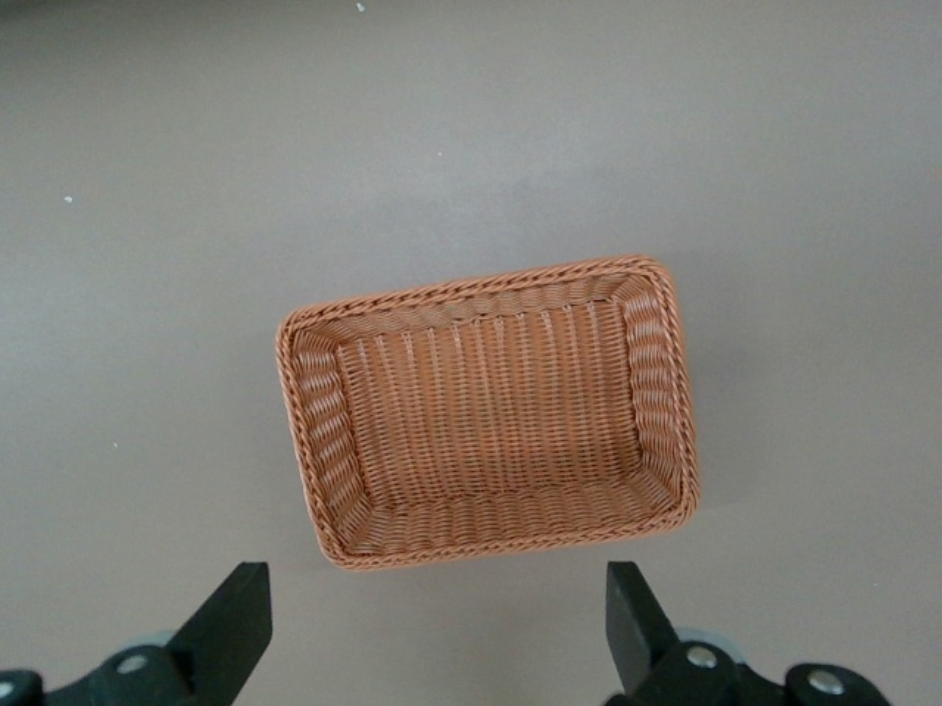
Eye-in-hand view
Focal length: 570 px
range to the basket at pixel (302, 443) (inches) ... 19.7
side shift to align with the basket at pixel (302, 443) (inches) ... left by 5.6
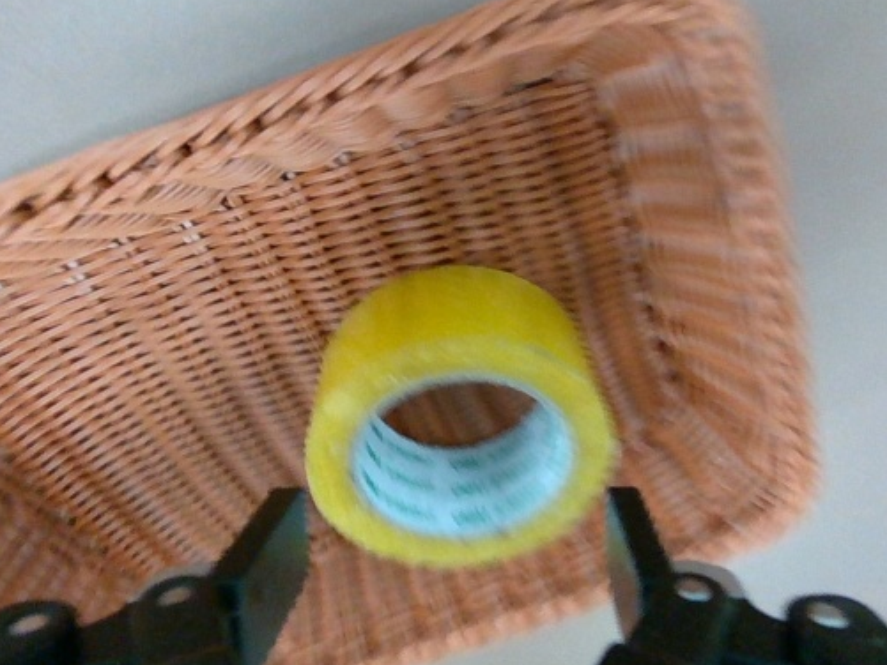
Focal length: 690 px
range to the orange-brown basket at pixel (140, 338) (inches) ... 10.3
side shift to align with the orange-brown basket at pixel (140, 338) (inches) ... left by 5.0
